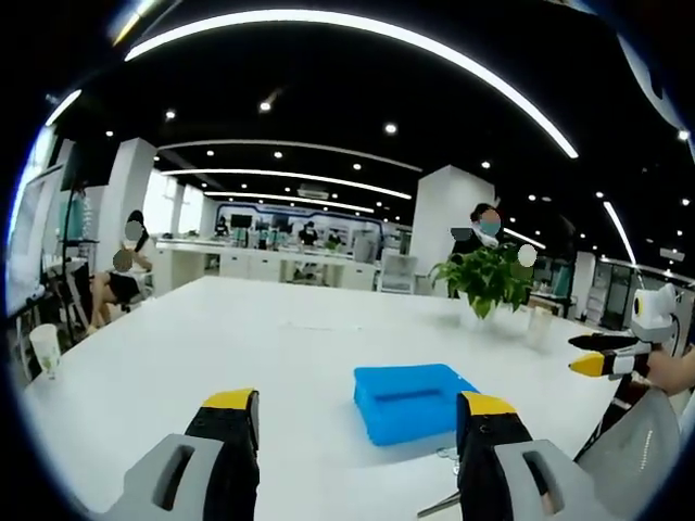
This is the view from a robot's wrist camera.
Prompt: farther from camera: pixel column 485, row 162 or the blue container at column 412, row 401?
1: pixel column 485, row 162
2: the blue container at column 412, row 401
Response: 1

Prompt: For this image, determine the depth of pixel column 343, row 242.
1: 5.23m
2: 2.58m
Response: 1

Prompt: Could you figure out which of pixel column 324, row 457 and pixel column 223, row 411 is farther away?
1: pixel column 223, row 411
2: pixel column 324, row 457
Response: 2

Prompt: So how far away from us is pixel column 501, row 271 in this picture?
1: 0.66m
2: 0.44m
Response: 1

